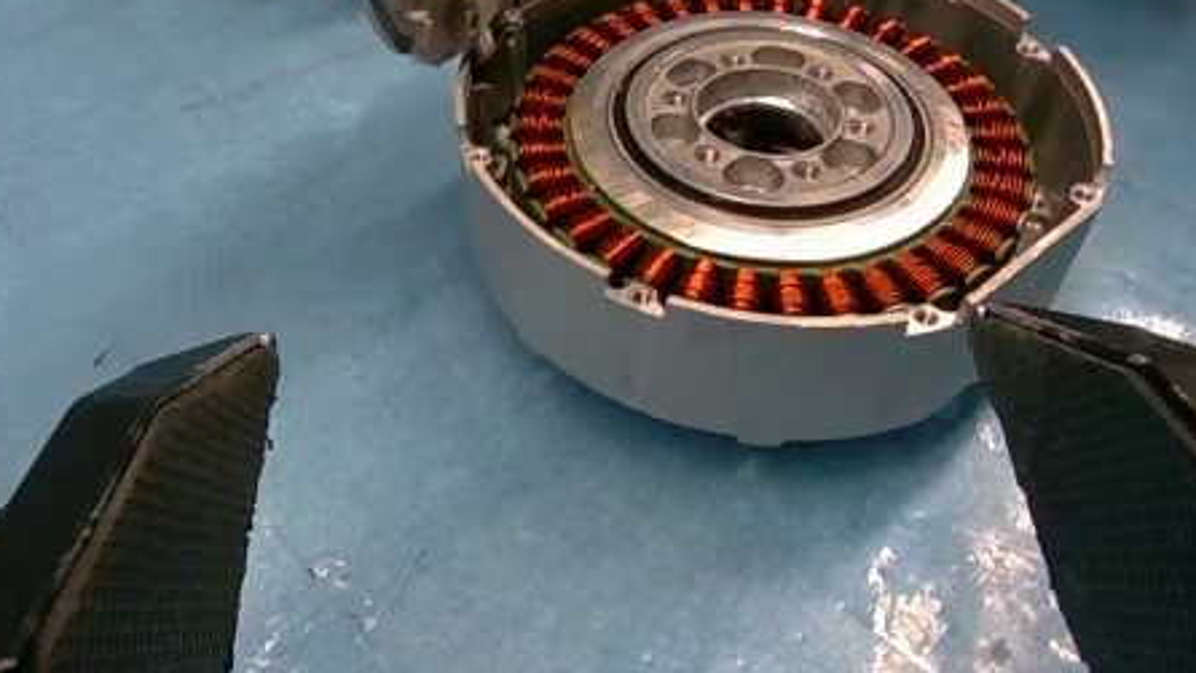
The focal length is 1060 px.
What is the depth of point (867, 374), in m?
0.127
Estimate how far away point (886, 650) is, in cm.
12.4
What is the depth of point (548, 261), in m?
0.132
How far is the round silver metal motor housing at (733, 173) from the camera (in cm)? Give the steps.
True size: about 8.6 cm
Edges: (459, 98), (1069, 266)
Size in the image = sqrt((1069 - 459)^2 + (266 - 98)^2) = 633 px
Depth = focal length * true size / size in the image = 1060 * 8.6 / 633 = 14.4 cm
